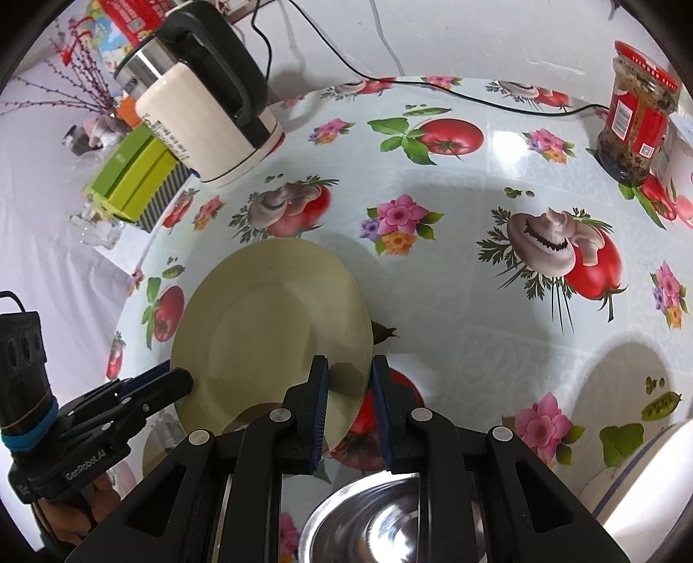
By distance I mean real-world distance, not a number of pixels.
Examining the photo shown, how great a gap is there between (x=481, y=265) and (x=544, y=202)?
0.082 metres

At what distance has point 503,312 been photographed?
0.462 ft

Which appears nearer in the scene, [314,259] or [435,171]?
[314,259]

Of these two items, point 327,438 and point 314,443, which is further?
point 327,438

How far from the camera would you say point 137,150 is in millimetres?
315

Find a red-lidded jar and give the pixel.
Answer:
(637, 108)

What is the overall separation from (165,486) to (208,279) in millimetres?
158

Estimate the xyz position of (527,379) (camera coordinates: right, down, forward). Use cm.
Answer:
(10.4, 4.8, 12.1)

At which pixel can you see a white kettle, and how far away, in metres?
[203,116], 0.220 metres

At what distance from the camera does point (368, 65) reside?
0.361 meters

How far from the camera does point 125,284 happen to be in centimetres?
39.1

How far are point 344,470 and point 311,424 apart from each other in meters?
0.092

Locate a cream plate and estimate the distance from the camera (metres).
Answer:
(269,328), 0.156 metres

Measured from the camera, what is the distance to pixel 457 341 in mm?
145

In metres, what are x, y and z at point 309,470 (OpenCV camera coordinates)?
(-0.010, 0.050, 0.064)

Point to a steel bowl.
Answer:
(381, 515)

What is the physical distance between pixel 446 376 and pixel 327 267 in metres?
0.092

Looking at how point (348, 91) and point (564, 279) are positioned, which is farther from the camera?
point (348, 91)

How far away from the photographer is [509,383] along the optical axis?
12.5 centimetres

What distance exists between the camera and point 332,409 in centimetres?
11.9

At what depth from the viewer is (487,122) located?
203mm
